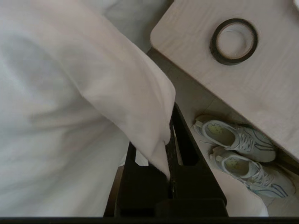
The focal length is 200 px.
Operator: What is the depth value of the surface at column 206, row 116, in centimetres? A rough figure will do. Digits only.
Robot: 86
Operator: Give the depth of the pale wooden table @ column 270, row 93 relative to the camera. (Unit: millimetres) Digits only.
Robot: 306
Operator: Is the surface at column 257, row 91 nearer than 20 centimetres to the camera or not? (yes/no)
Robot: no
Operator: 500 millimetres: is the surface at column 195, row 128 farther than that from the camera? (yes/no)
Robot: yes
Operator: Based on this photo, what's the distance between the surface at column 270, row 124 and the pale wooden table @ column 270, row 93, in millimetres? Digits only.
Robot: 47
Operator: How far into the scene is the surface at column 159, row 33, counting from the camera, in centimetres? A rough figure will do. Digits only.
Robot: 30
